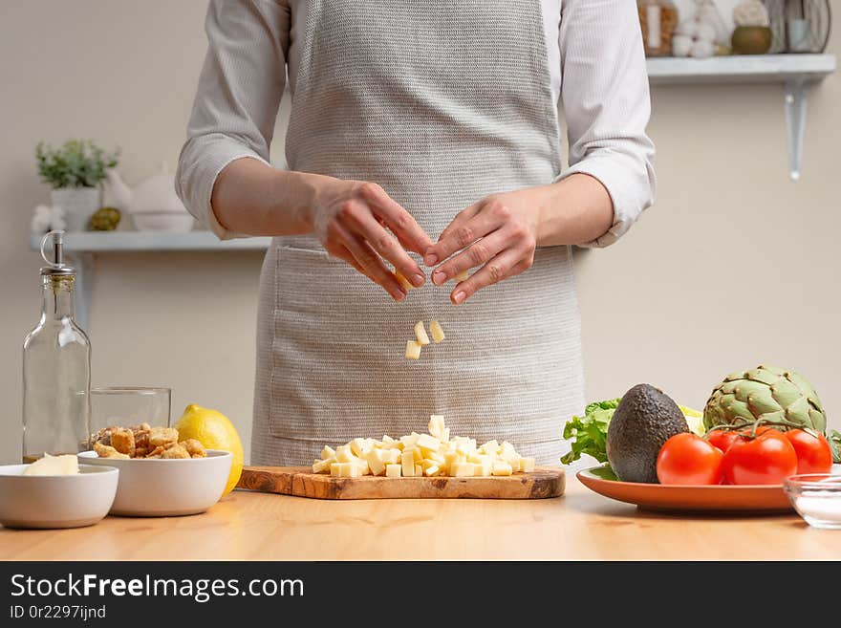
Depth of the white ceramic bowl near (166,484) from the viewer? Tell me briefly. 1.56 m from the camera.
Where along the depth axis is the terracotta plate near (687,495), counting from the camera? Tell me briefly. About 1.53 m.
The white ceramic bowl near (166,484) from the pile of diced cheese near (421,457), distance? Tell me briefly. Roughly 0.28 m in a straight line.
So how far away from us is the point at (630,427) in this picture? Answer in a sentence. Its depth is about 1.61 m.
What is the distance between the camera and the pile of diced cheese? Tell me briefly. 1.71 m, roughly.
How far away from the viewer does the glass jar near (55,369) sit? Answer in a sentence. I'd say 1.80 m.
